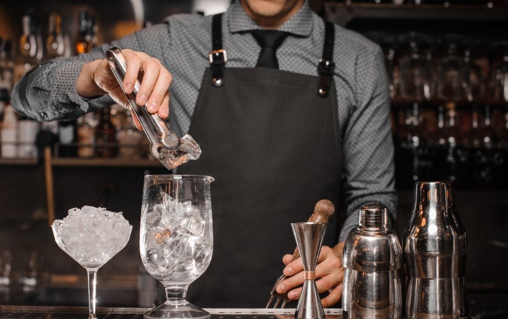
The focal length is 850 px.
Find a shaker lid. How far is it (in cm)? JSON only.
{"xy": [372, 242], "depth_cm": 121.6}
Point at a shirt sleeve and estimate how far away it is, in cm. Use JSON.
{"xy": [368, 142], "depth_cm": 174.0}
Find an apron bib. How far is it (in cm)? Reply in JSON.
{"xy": [261, 172], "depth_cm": 166.1}
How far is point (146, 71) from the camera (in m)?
1.325
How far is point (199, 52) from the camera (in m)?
1.774
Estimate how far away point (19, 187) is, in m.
2.571
